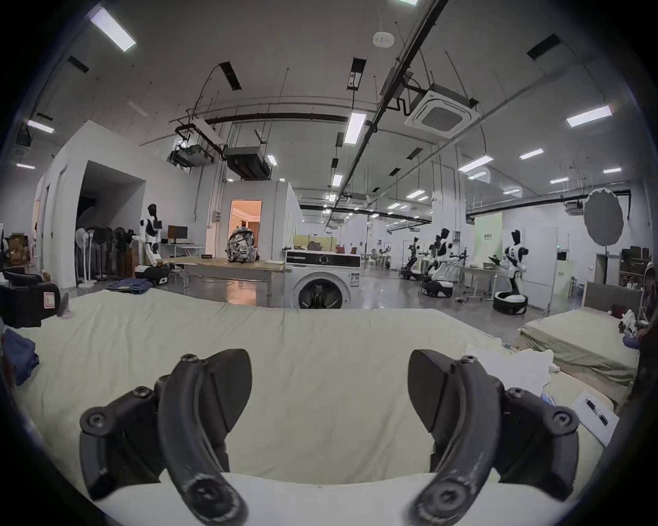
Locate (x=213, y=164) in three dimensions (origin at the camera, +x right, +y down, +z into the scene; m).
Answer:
(-3.699, -3.156, 5.038)

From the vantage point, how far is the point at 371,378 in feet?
1.352

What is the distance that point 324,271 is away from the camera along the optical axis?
1452mm

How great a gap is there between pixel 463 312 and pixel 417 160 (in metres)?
6.953

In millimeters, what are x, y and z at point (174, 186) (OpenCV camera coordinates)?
(-4430, -2202, 4160)

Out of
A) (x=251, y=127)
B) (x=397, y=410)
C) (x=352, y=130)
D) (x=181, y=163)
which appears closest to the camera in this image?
(x=397, y=410)

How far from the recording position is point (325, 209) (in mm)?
7645

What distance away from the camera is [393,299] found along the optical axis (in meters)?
3.778

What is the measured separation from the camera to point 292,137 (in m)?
6.334

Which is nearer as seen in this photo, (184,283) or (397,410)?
(397,410)

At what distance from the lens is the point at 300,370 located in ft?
1.432

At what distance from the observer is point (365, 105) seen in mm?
3623

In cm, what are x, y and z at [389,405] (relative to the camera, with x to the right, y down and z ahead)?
(12.3, 29.3, 31.7)

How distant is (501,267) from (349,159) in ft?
23.004

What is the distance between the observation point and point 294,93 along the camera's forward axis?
11.315ft

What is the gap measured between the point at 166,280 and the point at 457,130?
6.065 m

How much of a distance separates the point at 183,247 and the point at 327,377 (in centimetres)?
541.1

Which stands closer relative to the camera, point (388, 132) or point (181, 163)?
point (181, 163)

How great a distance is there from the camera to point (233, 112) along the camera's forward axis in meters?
4.135

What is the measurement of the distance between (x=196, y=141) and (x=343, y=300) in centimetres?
604.6

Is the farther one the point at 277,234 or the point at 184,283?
the point at 277,234

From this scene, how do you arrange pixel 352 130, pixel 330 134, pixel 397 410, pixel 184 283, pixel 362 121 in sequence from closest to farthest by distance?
pixel 397 410 → pixel 184 283 → pixel 362 121 → pixel 352 130 → pixel 330 134

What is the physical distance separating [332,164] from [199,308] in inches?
332.95
